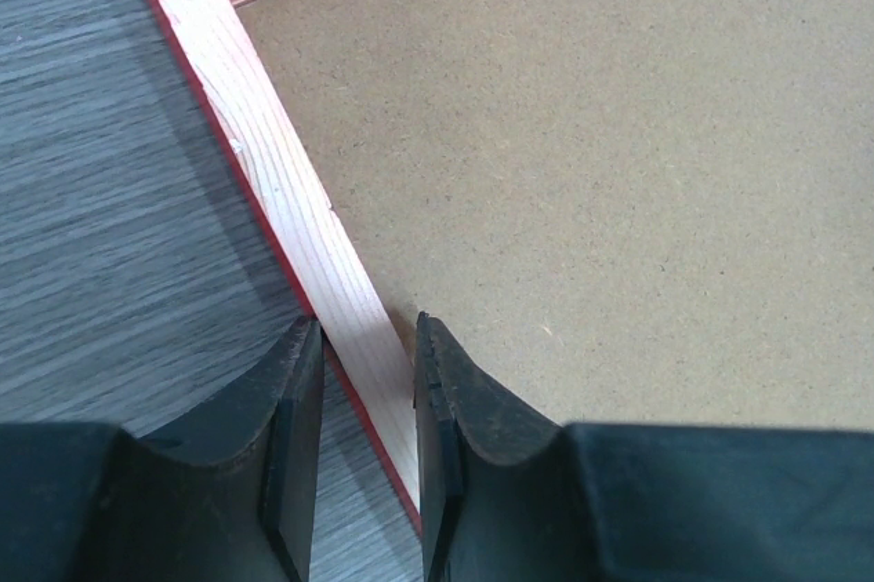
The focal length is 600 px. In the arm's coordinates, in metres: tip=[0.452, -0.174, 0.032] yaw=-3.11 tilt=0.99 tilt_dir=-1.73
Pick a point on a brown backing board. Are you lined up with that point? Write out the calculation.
Brown backing board: at (626, 117)
Where the gripper would land if it went straight down: (365, 332)
Gap right in the image ≈ 0.079 m
Gap up in the image ≈ 0.062 m
Image right, in the arm's axes = (cos(yaw), sin(yaw)) = (cos(-3.11), sin(-3.11)) = (-1.000, -0.032)
Image up, in the arm's axes = (-sin(yaw), cos(yaw)) = (0.032, -1.000)
Move = gap right × image right + gap up × image up = 0.079 × (-1.000, -0.032) + 0.062 × (0.032, -1.000) = (-0.077, -0.065) m
Goal = tip + move = (0.452, -0.174) + (-0.077, -0.065) = (0.375, -0.239) m
Length of the move = √((-0.077)² + (-0.065)²) = 0.101 m
Lined up (within 0.02 m)? 0.101 ≥ 0.02, so no
